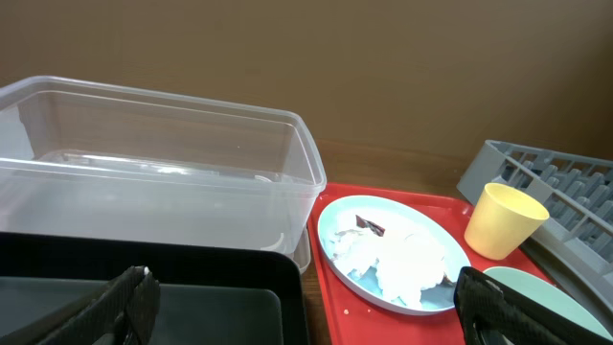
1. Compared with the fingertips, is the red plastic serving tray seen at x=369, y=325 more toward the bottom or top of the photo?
bottom
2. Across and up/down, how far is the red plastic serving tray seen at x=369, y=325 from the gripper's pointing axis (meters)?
right 0.058 m / down 0.181 m
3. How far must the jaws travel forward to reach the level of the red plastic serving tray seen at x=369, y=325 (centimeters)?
about 12.5 cm
